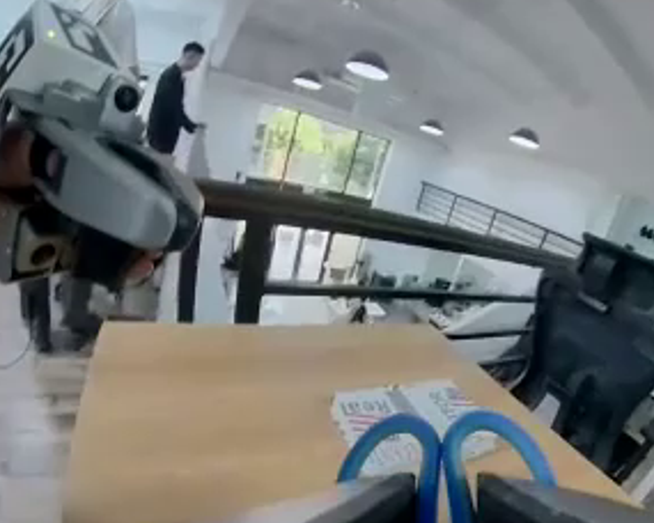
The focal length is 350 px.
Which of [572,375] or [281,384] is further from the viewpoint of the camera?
[572,375]

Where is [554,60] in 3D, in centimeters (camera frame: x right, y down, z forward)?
(293.8, -299.8, 389.7)

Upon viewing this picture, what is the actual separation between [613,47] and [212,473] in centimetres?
516.8

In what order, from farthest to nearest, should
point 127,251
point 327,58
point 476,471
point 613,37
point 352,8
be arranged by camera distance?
point 327,58, point 352,8, point 613,37, point 476,471, point 127,251

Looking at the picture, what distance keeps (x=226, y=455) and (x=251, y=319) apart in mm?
496

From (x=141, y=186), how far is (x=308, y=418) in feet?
1.520

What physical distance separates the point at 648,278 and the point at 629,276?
4.8 centimetres

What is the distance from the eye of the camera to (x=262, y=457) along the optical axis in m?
0.447

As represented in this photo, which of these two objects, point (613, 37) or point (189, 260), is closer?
point (189, 260)

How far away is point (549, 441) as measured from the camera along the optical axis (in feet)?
1.688

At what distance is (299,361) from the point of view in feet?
2.242

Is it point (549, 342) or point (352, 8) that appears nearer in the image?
point (549, 342)

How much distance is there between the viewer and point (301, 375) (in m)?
0.641

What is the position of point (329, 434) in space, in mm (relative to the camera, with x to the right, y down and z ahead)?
(-8, 263, 504)

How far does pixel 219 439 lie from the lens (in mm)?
466

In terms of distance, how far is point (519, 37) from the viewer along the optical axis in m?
3.788

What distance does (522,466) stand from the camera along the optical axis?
1.472 ft

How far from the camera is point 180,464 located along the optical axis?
41.3 cm

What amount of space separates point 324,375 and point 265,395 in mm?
129

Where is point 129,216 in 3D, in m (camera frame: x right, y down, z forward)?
(-0.095, -0.022, 0.170)

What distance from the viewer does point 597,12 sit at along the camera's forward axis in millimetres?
2600

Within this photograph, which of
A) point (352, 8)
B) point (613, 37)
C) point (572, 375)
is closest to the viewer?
point (572, 375)

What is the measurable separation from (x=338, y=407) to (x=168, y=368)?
0.991ft
